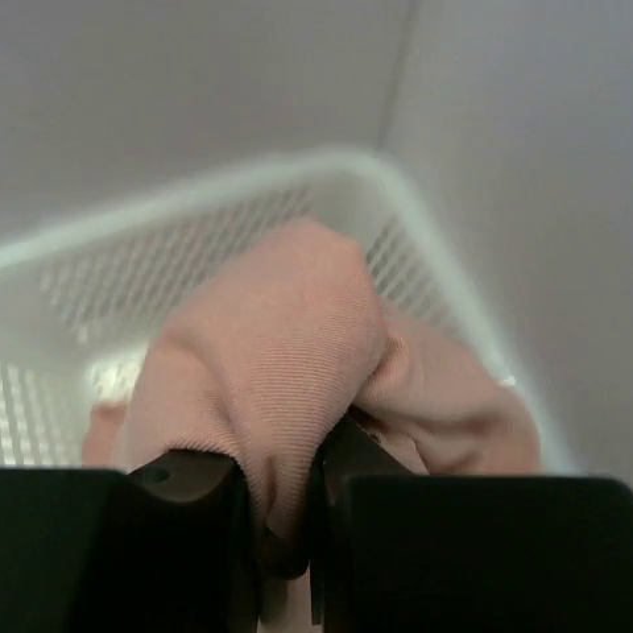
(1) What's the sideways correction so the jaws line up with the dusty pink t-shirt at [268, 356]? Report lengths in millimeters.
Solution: left: 2 mm
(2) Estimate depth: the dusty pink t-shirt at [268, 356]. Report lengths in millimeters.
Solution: 96 mm
